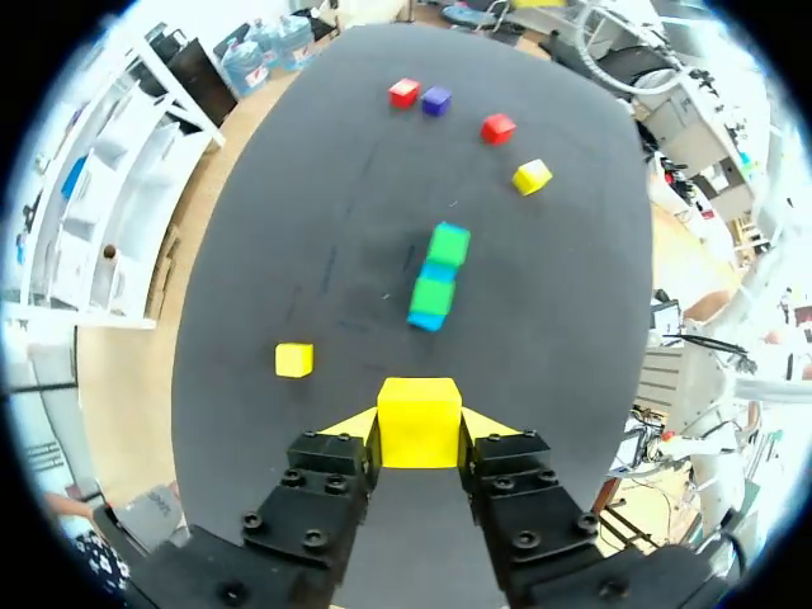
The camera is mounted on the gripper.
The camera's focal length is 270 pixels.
To push the yellow cube at (294, 355) away from the green cube at (449, 240), which side of the yellow cube at (294, 355) does my hand go on, right or left, from the camera's view?
(A) left (B) right

B

Split the photo with one vertical cut so the green cube at (449, 240) and the yellow cube at (294, 355) land in different parts: is the yellow cube at (294, 355) in the left or right part?
(A) left (B) right

A

If y counts upward from the bottom of the image, does max(y of the red cube at (497, 127), y of the green cube at (449, 240)) equal the y of the red cube at (497, 127)?
(A) no (B) yes

B

